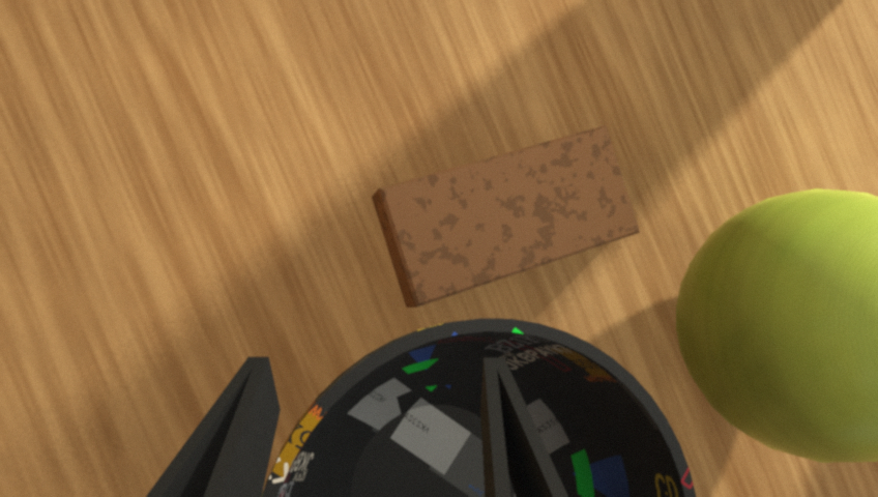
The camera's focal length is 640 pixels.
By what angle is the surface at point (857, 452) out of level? 63 degrees
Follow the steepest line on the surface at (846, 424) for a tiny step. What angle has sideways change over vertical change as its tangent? 40 degrees
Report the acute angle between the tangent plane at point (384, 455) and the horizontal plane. 0 degrees
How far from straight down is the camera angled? 15 degrees
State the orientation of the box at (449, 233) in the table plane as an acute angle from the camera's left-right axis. 18 degrees
